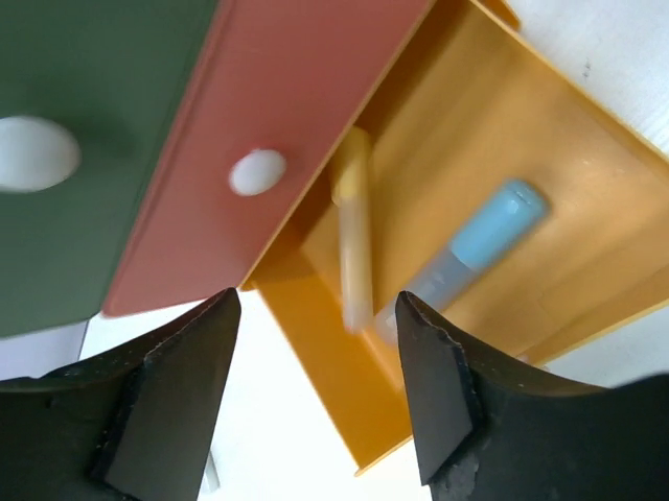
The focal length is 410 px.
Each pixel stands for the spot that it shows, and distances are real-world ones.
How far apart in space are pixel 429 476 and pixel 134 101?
4.97 inches

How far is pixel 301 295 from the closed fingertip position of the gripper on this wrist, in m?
0.111

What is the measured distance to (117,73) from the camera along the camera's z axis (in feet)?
0.329

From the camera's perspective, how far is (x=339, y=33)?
0.427 ft

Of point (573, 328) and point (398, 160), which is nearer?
point (573, 328)

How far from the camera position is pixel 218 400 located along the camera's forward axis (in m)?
0.128

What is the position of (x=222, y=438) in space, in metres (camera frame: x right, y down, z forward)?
(-0.112, 0.181, 0.403)

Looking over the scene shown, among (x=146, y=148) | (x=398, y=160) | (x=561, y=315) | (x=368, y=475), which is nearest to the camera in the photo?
(x=146, y=148)

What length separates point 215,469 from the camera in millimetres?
418

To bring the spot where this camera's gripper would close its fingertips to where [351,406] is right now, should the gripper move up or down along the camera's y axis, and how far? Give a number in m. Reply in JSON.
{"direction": "down", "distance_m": 0.067}

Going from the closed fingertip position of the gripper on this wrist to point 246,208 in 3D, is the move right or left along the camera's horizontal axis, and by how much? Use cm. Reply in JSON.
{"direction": "left", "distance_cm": 3.1}

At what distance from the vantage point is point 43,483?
56 millimetres

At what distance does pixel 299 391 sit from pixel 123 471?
25.9cm

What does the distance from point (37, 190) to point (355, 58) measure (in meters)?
0.108

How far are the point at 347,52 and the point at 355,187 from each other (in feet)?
0.358

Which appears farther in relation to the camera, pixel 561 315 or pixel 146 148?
pixel 561 315

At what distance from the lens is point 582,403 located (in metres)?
0.043

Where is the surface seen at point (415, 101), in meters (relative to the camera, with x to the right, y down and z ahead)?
(0.045, -0.086, 0.227)

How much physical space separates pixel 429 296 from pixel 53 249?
168mm

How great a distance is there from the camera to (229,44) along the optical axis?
112 mm

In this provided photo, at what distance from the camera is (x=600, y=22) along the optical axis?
17.2 cm

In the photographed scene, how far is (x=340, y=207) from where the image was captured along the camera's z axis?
24.9 centimetres

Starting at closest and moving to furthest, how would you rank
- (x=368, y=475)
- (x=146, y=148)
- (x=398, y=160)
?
(x=146, y=148) < (x=398, y=160) < (x=368, y=475)

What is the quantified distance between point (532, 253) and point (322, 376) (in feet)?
0.416

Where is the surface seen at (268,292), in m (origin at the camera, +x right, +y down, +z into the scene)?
(-0.039, 0.021, 0.243)

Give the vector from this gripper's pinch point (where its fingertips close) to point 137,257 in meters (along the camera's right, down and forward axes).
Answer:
(-0.071, -0.016, 0.009)

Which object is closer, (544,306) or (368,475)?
(544,306)
